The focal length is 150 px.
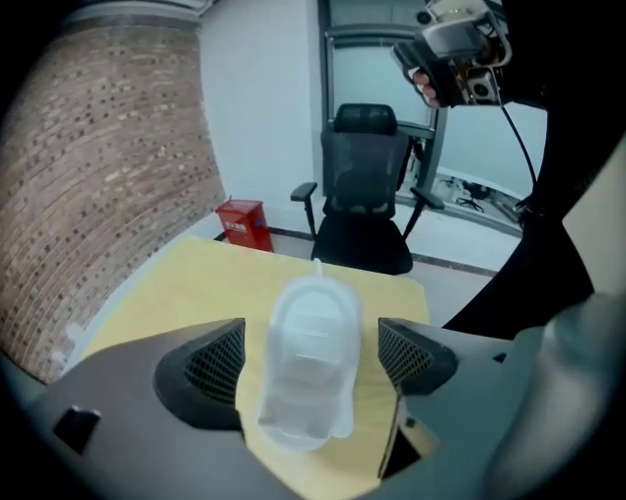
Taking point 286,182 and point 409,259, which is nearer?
point 409,259

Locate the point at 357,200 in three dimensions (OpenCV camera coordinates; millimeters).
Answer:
(262, -294, 832)

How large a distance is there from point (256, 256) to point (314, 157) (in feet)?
3.35

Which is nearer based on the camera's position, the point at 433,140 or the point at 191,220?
the point at 433,140

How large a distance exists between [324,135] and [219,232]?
1.49 metres

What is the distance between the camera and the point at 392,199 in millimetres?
773

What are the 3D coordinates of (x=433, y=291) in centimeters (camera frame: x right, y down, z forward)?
(94.1, 33.3, 95.8)

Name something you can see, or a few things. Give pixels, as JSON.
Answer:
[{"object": "translucent white moulded-plastic shell", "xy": [311, 343]}]

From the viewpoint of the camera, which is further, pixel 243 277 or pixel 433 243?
pixel 433 243

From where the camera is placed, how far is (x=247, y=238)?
3.534ft

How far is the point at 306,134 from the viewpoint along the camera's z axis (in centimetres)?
87.3

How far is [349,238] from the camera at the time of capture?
752 mm

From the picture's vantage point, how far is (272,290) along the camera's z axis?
217 mm

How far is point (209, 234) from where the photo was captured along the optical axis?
1.42 m

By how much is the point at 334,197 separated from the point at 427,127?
90.4 cm

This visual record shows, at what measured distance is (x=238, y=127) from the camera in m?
0.97

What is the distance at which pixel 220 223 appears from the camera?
1.53 meters

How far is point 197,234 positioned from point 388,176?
67.32 inches
